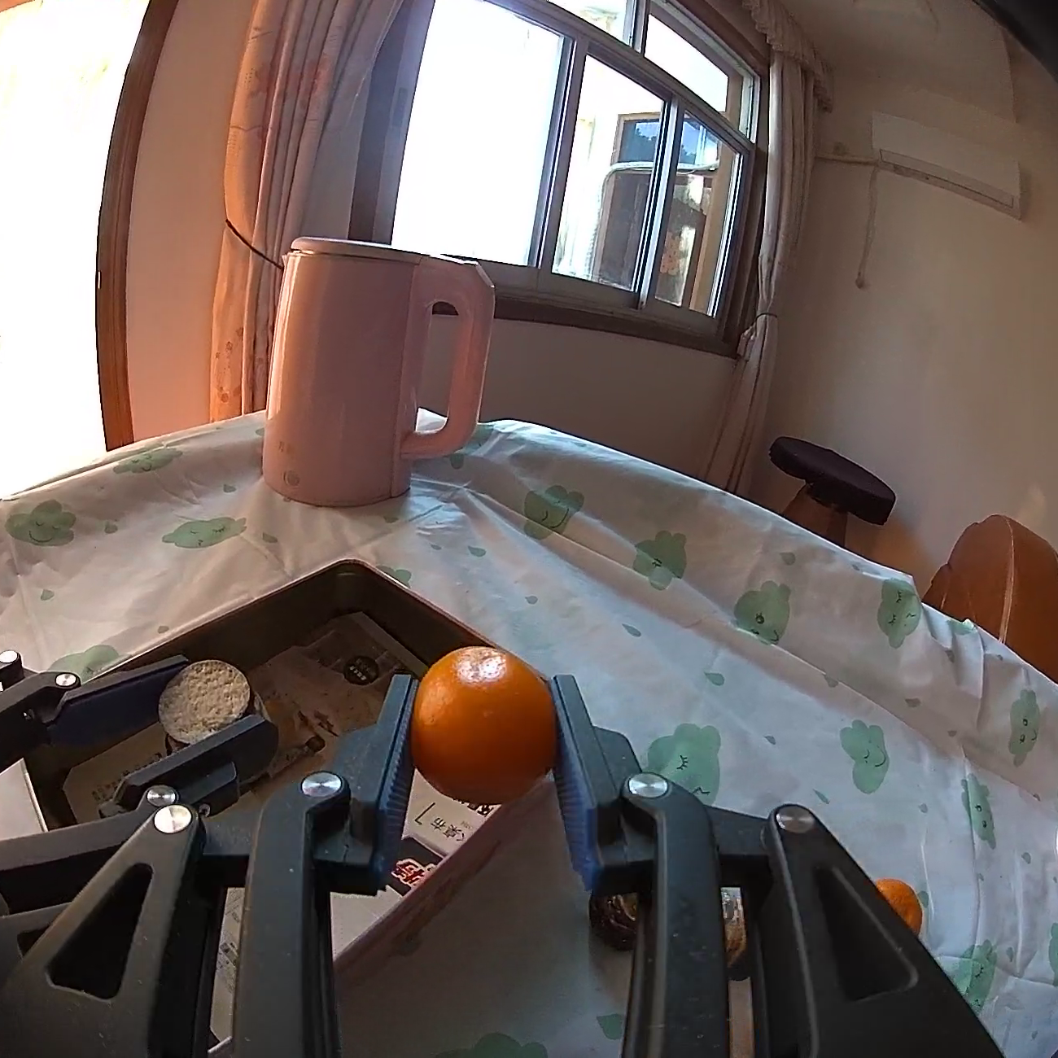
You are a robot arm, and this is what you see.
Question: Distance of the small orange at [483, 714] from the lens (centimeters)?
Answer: Approximately 9.7 centimeters.

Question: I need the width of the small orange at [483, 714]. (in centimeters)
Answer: Approximately 3.0 centimeters.

